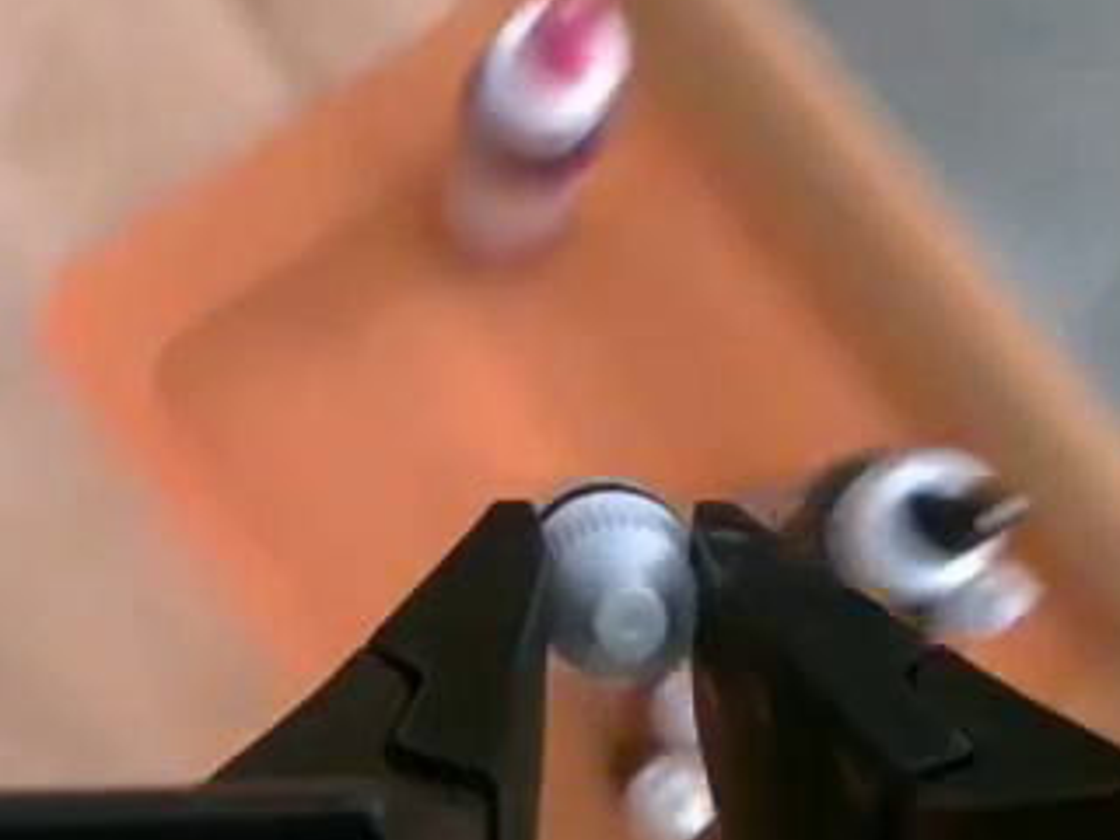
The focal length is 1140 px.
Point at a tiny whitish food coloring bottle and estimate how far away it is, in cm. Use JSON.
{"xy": [547, 82], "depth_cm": 22.5}
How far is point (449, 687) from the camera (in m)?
0.07
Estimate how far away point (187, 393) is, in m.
0.30
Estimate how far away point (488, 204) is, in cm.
27.4
